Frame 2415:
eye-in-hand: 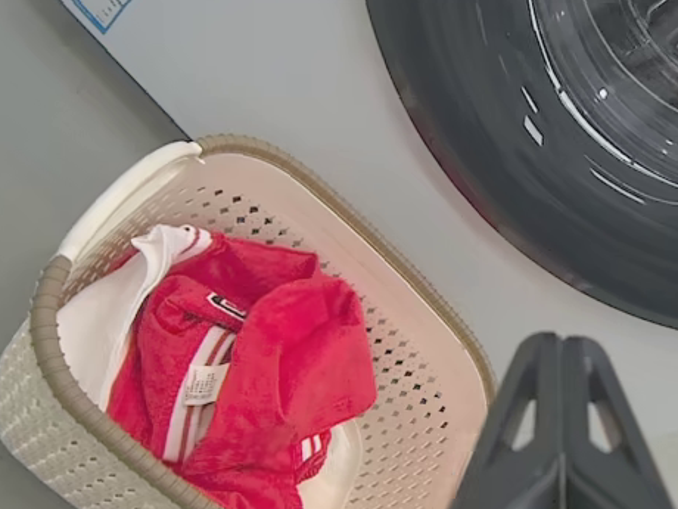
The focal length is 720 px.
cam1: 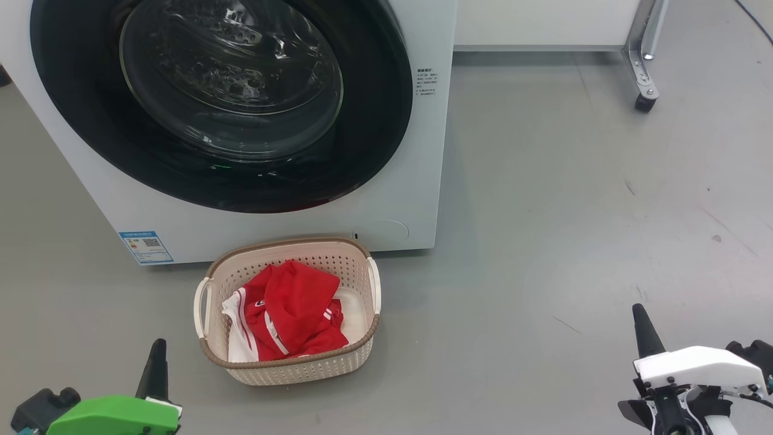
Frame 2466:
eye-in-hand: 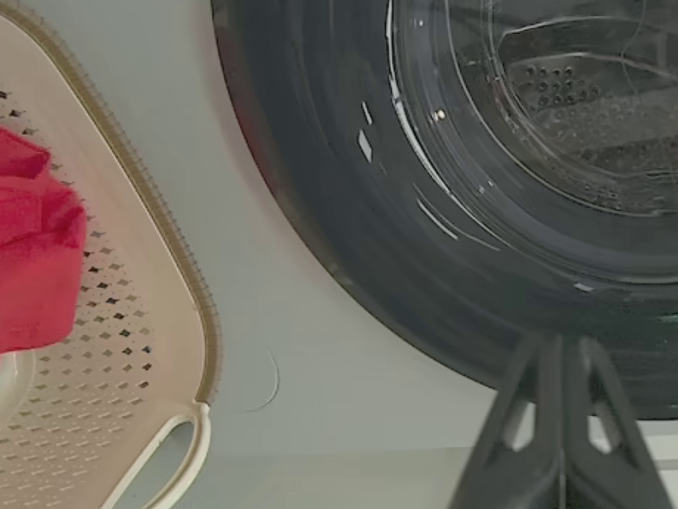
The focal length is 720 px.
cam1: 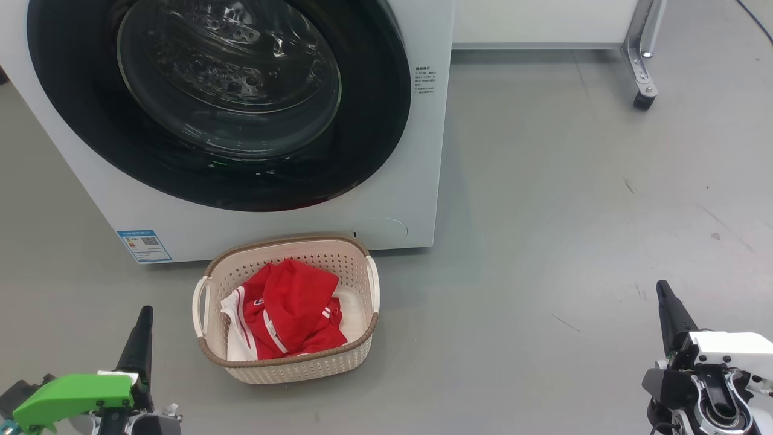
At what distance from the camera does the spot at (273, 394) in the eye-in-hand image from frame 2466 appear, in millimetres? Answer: 580 mm
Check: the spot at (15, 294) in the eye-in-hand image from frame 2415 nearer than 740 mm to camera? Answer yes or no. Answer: yes
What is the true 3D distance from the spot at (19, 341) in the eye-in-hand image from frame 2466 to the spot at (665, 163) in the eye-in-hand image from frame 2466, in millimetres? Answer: 400 mm
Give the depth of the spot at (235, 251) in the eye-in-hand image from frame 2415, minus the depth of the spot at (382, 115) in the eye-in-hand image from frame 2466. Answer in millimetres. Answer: 68 mm
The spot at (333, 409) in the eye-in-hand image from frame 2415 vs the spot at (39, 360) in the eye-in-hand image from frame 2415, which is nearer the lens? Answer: the spot at (39, 360) in the eye-in-hand image from frame 2415
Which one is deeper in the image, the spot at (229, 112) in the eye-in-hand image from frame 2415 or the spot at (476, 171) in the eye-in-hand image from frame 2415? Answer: the spot at (229, 112) in the eye-in-hand image from frame 2415
